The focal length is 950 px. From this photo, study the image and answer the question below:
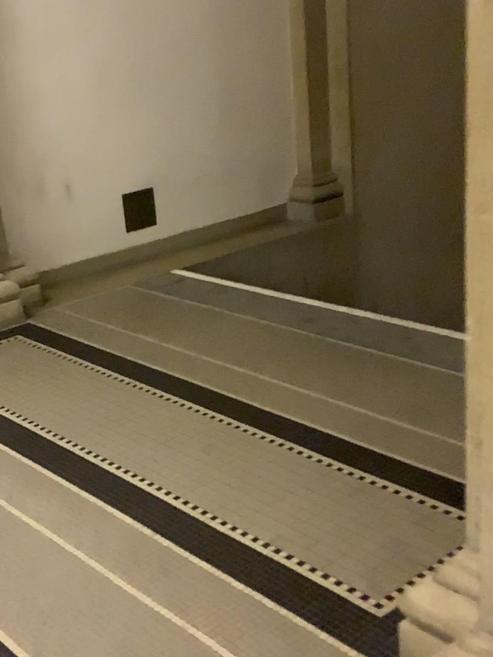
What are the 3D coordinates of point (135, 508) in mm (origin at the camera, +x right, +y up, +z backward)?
(-305, -491, -2585)

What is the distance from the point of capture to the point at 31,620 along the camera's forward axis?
2127 millimetres

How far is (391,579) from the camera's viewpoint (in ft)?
7.23

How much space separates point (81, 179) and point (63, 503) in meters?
2.48

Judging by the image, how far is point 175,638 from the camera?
2.03 metres

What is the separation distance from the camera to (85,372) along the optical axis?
3569 mm

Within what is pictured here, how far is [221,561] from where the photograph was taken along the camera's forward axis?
7.56 ft

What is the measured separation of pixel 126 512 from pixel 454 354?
1.49 m

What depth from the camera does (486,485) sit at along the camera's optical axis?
1.58 m

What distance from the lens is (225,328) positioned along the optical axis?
394cm

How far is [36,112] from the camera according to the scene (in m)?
4.50

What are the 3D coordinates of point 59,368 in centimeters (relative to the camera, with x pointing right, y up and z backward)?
(-72, -15, -363)

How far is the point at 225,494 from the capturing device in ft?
8.56

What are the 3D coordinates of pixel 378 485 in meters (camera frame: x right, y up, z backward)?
(0.36, -0.43, -2.60)
